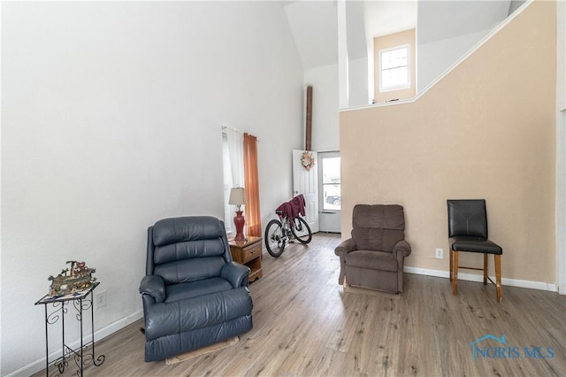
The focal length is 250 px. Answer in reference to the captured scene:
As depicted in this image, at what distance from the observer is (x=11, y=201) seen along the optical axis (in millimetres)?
1800

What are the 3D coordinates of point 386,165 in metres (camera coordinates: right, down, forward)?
(1.53, -0.35, 3.73)

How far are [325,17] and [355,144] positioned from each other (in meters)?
3.59

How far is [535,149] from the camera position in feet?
9.84

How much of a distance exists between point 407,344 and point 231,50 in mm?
4390

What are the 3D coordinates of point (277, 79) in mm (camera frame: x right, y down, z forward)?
(-123, -2346, 5441)

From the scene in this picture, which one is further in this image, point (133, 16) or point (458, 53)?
point (458, 53)

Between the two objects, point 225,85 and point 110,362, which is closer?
point 110,362

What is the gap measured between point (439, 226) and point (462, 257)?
1.54 ft

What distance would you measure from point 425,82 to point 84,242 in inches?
259

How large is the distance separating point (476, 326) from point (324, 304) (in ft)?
4.57

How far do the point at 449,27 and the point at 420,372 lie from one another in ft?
20.7

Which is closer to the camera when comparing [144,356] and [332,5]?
[144,356]

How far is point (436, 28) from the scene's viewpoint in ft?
17.4

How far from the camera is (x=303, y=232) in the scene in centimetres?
577

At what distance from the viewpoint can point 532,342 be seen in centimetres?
206

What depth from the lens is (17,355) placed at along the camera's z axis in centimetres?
180

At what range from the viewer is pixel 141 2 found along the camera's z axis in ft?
8.81

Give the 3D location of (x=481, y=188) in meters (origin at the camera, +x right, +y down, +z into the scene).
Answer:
(2.54, -0.01, 3.24)

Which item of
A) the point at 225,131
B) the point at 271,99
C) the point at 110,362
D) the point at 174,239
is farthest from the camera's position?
the point at 271,99

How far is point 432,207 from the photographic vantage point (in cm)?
348

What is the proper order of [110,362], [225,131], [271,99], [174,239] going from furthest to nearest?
[271,99], [225,131], [174,239], [110,362]

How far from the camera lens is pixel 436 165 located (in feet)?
11.3
